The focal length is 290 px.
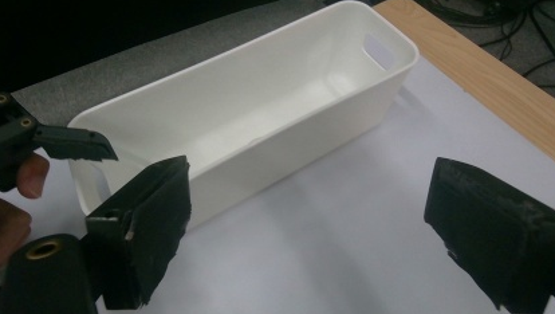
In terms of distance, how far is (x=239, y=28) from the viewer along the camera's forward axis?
1.36 m

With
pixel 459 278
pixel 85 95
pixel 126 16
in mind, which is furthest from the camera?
pixel 85 95

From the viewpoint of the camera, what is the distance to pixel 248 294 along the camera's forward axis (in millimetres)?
242

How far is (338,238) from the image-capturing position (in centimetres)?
26.1

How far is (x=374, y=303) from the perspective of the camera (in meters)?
0.23

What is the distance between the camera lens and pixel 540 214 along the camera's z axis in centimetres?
6.0

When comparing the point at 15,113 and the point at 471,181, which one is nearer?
the point at 471,181

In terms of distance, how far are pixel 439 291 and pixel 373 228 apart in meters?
0.07

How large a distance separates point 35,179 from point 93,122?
2.78 inches

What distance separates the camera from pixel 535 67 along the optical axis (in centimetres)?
115.3

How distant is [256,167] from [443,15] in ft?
4.81

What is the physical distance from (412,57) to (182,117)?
0.21 metres

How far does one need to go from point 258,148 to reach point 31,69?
1.25 meters

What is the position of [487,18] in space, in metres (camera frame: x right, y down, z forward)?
(0.936, -0.619, 1.287)

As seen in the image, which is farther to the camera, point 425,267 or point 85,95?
point 85,95

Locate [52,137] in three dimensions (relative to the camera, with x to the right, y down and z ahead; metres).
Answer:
(-0.133, -0.012, 0.172)

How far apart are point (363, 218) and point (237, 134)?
0.508 feet

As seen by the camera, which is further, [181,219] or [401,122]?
[401,122]

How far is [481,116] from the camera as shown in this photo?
315mm

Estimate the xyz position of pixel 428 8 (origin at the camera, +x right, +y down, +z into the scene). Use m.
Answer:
(0.629, -0.618, 1.204)

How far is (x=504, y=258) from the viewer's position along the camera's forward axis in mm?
65

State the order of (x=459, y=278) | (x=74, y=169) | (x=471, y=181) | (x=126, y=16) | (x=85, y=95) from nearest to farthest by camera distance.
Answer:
(x=471, y=181)
(x=74, y=169)
(x=459, y=278)
(x=126, y=16)
(x=85, y=95)

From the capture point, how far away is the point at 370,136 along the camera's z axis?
31.0 centimetres
